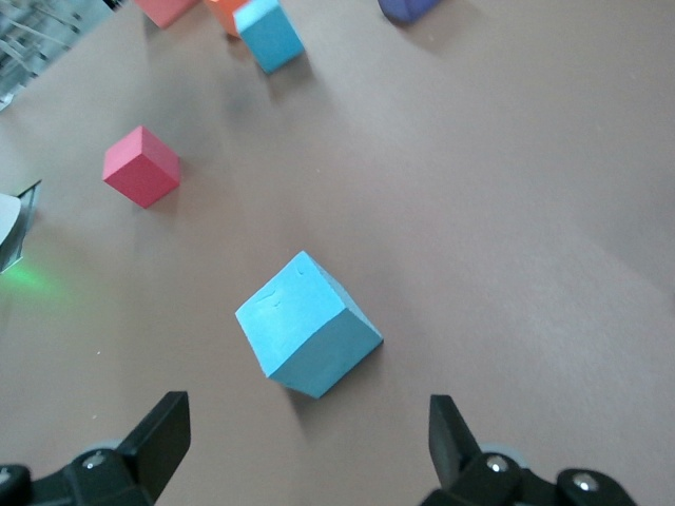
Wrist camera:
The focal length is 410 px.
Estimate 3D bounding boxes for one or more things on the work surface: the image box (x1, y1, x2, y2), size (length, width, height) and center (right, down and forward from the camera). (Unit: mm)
1. blue cube: [236, 252, 383, 398], [66, 58, 61], [-15, 50, 275] mm

